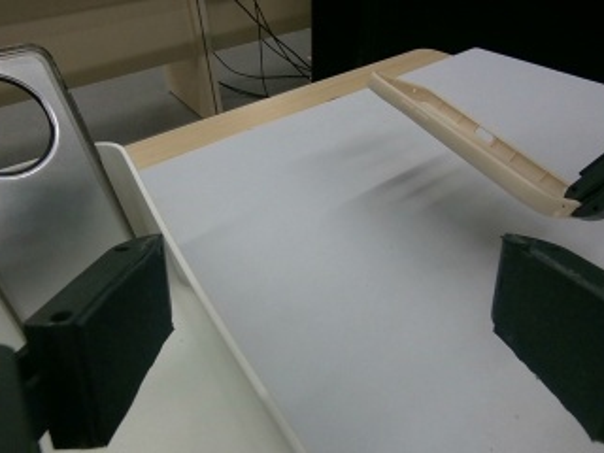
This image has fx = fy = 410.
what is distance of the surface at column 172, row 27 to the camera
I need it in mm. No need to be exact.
1531
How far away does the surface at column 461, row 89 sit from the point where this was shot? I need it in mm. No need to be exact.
512
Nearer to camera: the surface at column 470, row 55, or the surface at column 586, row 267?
surface at column 586, row 267
